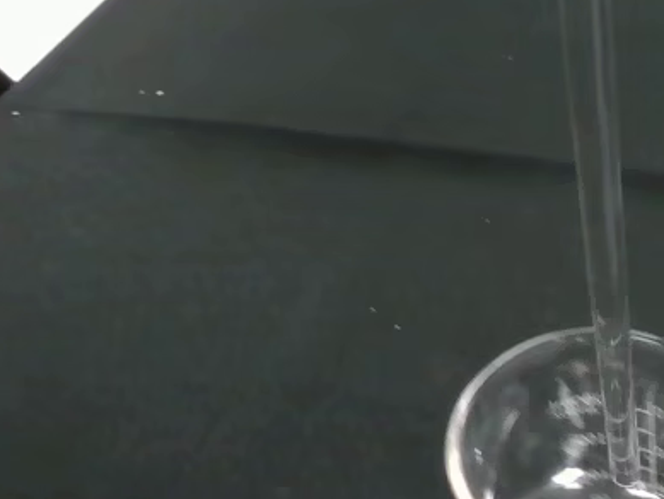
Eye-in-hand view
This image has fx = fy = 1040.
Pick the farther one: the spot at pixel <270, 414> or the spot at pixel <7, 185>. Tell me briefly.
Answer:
Looks like the spot at pixel <7, 185>.
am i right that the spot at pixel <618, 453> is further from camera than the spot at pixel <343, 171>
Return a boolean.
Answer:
False
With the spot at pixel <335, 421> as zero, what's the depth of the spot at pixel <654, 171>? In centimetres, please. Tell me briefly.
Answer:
5.9 centimetres, approximately.
